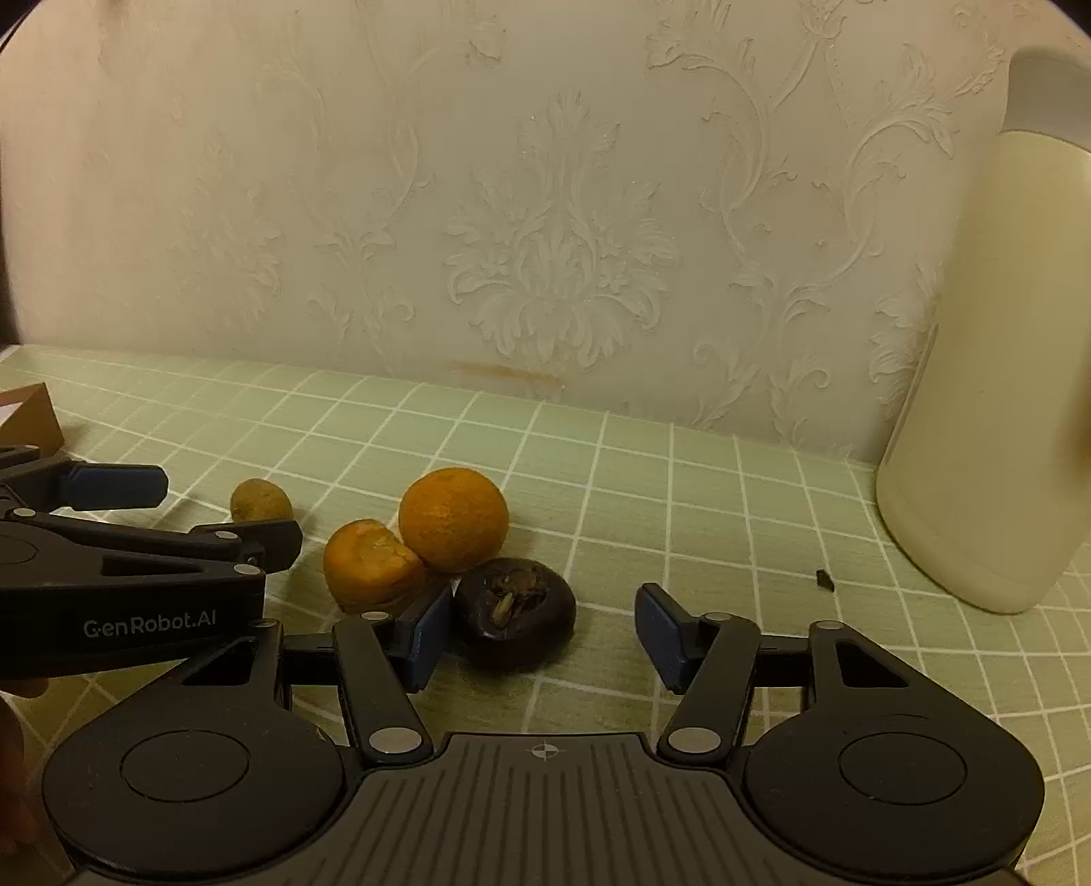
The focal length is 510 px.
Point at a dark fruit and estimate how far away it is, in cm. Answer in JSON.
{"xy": [513, 607], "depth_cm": 14.9}
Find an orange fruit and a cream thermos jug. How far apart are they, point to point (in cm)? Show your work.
Orange fruit: pixel (452, 515), depth ≈ 17.1 cm
Cream thermos jug: pixel (982, 481), depth ≈ 16.0 cm
Offset in the image plane ≈ 22.0 cm
Depth offset = 17.1 − 16.0 = 1.1 cm
Distance = √(offset in the image plane² + depth offset²) = √(22.0² + 1.1²) = 22.0 cm
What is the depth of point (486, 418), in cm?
27.7
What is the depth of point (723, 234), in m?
0.248
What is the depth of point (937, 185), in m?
0.191
